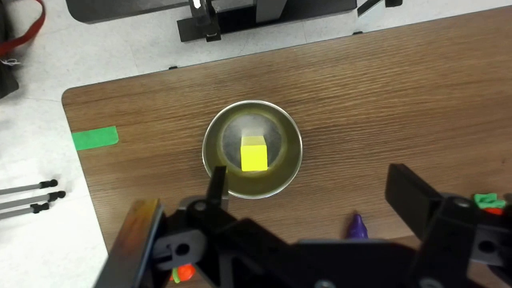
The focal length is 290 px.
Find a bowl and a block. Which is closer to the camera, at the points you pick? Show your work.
Bowl: pixel (256, 187), depth ≈ 37.4 cm
Block: pixel (254, 158), depth ≈ 32.2 cm
Comparison: 32.2 < 37.4
Answer: block
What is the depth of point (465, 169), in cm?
40.0
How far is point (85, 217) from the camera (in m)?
1.22
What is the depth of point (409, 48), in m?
0.36
